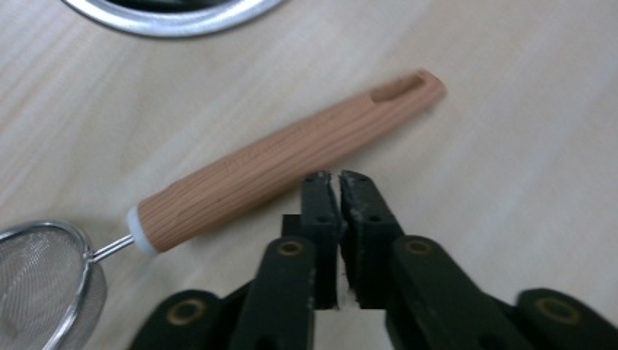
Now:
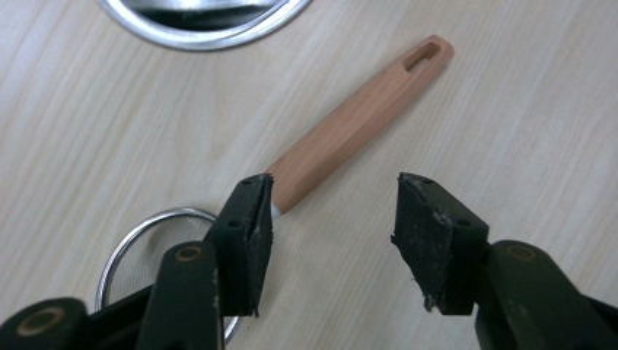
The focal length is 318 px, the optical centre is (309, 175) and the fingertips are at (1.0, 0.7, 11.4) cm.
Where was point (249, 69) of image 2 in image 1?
[190, 70]
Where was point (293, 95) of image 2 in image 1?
[237, 113]
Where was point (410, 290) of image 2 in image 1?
out of view
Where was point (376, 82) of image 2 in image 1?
[332, 109]
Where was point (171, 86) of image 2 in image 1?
[89, 71]
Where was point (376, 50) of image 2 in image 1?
[353, 78]
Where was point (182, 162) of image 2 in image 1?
[80, 167]
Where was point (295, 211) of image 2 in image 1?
[196, 244]
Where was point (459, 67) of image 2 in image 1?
[452, 117]
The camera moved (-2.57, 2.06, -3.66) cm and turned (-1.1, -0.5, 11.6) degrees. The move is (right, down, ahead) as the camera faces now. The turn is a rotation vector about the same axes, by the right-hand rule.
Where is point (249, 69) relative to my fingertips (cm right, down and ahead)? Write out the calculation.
Match in image 1: (190, 70)
Lens distortion: small
Without the rotation = (190, 70) rotated by (1.1, 0.5, -11.6) degrees = (173, 90)
Shift in x = 173 - 249 = -76 px
Pixels from centre = 173 - 309 = -136 px
Depth = (focal length · move right - pixels from centre · move ahead) / shift = (318 · (-2.57) - (-136) · (-3.66)) / (-76) = (-817.26 - 497.76) / (-76) = -1315.02 / (-76) = 17.3 cm
Right of the camera = (x - centre x) · depth / focal length = (249 - 309) · 17.3 / 318 = -3.3 cm
Down from the camera = (y - centre y) · depth / focal length = (69 - 175) · 17.3 / 318 = -5.8 cm
From the fingertips = (right, down, depth) - fingertips = (-3.3, -5.8, 17.3) - (1.0, 0.7, 11.4) = (-4.3, -6.5, 5.9) cm
Is that point where the fingertips would close? no
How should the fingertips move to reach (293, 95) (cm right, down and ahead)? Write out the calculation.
Match in image 1: (237, 113)
Lens distortion: small
Without the rotation = (237, 113) rotated by (1.1, 0.5, -11.6) degrees = (228, 122)
Shift in x = 228 - 293 = -65 px
Pixels from centre = 228 - 309 = -81 px
Depth = (focal length · move right - pixels from centre · move ahead) / shift = (318 · (-2.57) - (-81) · (-3.66)) / (-65) = (-817.26 - 296.46) / (-65) = -1113.72 / (-65) = 17.1 cm
Right of the camera = (x - centre x) · depth / focal length = (293 - 309) · 17.1 / 318 = -0.9 cm
Down from the camera = (y - centre y) · depth / focal length = (95 - 175) · 17.1 / 318 = -4.3 cm
From the fingertips = (right, down, depth) - fingertips = (-0.9, -4.3, 17.1) - (1.0, 0.7, 11.4) = (-1.9, -5.0, 5.7) cm
Is that point where the fingertips would close? no
